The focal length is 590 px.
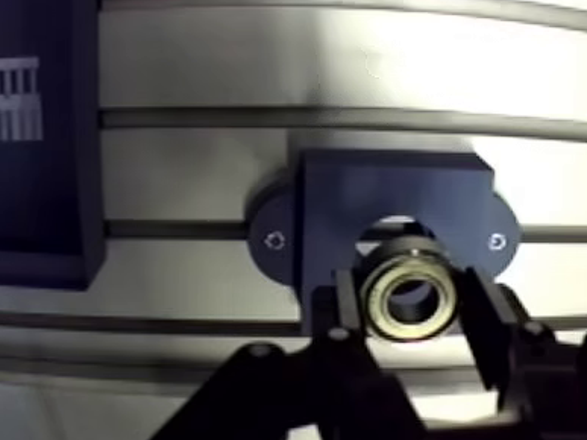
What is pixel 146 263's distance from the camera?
0.26 meters

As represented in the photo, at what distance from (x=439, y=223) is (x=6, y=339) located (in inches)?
8.72

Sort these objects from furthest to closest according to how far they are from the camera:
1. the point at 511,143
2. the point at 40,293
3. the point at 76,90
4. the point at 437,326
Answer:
the point at 40,293 > the point at 511,143 > the point at 76,90 > the point at 437,326

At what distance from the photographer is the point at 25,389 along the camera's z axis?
26.9 centimetres

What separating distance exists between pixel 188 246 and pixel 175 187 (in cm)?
2.8

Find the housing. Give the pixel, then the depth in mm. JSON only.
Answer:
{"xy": [337, 194], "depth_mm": 220}

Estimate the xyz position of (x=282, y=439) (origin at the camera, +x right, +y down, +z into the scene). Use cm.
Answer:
(-0.3, 5.2, 13.2)

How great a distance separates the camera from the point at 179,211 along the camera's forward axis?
248 millimetres

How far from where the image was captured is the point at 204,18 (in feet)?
0.71

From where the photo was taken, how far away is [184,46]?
0.727ft

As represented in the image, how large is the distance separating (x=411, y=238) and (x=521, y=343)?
58 mm

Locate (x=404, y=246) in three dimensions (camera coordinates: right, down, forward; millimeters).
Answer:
(34, 8, 175)

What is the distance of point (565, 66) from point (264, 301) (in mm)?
170

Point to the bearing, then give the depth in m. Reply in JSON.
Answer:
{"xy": [410, 296], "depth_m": 0.180}

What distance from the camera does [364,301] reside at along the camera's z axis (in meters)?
0.17

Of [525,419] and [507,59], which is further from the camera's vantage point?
[507,59]

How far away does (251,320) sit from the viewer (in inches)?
10.83

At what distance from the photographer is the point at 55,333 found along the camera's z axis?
27.2cm
